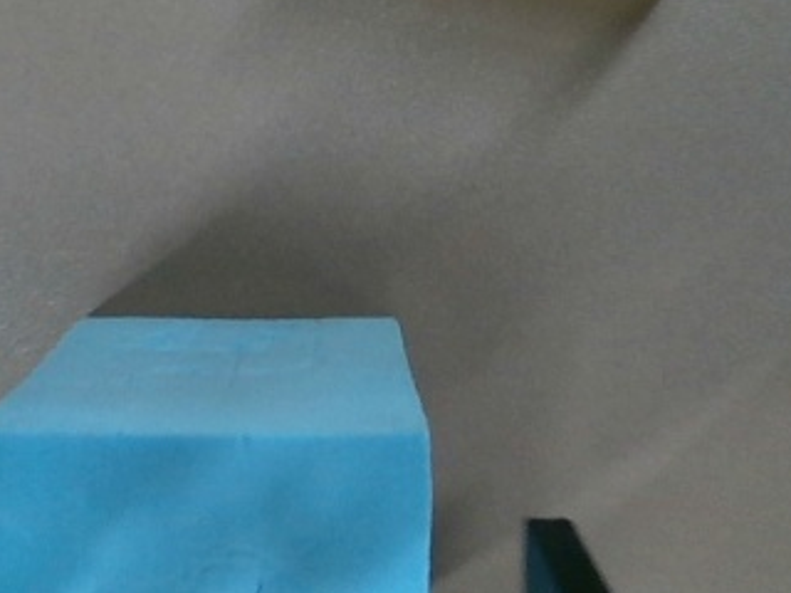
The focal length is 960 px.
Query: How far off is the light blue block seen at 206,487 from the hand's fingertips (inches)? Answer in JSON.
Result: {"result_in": 2.1}
